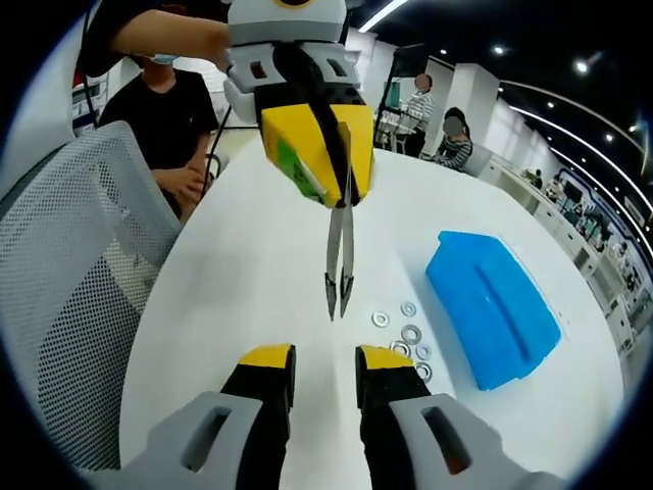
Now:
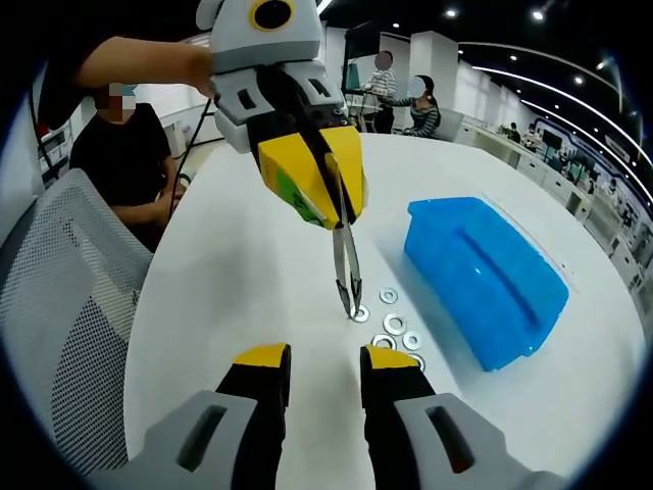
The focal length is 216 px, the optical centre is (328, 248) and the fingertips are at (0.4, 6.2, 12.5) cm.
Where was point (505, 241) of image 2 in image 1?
[513, 280]
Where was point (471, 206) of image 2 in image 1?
[489, 244]
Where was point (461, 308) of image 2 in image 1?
[467, 331]
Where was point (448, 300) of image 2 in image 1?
[457, 322]
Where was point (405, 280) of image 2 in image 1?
[424, 298]
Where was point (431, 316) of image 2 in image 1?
[441, 334]
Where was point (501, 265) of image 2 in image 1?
[505, 301]
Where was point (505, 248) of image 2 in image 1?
[512, 287]
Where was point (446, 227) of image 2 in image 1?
[465, 259]
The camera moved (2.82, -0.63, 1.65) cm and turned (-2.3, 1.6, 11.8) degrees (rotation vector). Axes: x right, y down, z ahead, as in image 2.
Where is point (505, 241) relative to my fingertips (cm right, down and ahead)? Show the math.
In image 1: (513, 280)
Lens distortion: too large to triangulate
Depth by eye ≈ 18.4 cm
Right of the camera ≈ 20.1 cm
Down from the camera ≈ -0.8 cm
Offset = (right, down, depth) − fingertips = (20.1, -0.8, 18.4) − (0.4, 6.2, 12.5) = (19.7, -7.0, 5.9) cm
Between the fingers? no
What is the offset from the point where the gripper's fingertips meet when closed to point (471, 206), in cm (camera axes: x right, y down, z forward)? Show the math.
In image 1: (489, 244)
Lens distortion: too large to triangulate
Depth by eye ≈ 21.5 cm
Right of the camera ≈ 17.2 cm
Down from the camera ≈ -5.0 cm
Offset = (right, down, depth) − fingertips = (17.2, -5.0, 21.5) − (0.4, 6.2, 12.5) = (16.8, -11.2, 9.0) cm
Between the fingers? no
